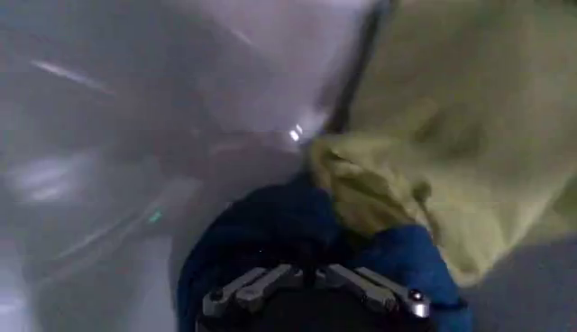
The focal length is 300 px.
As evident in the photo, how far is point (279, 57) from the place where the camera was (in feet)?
0.616

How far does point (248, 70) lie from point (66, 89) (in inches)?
3.71

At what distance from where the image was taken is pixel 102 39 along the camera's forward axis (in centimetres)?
14.2

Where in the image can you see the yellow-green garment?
(451, 153)

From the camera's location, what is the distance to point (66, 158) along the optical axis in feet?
0.493

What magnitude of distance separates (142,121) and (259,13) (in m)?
0.089

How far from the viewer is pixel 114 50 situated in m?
0.146

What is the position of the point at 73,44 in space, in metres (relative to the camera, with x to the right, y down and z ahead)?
(-0.100, -0.058, 0.137)

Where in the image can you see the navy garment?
(271, 225)

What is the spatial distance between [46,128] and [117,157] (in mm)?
33

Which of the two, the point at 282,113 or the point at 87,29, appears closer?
the point at 87,29

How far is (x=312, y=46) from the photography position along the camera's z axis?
0.193 metres

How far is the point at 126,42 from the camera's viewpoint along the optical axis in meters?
0.147

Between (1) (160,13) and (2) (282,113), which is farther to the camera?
(2) (282,113)

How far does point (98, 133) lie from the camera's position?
15.5 cm

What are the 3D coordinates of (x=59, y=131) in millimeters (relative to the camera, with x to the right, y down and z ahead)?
(-113, -19, 145)

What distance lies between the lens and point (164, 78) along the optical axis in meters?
0.162

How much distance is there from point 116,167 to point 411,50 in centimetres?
20.5
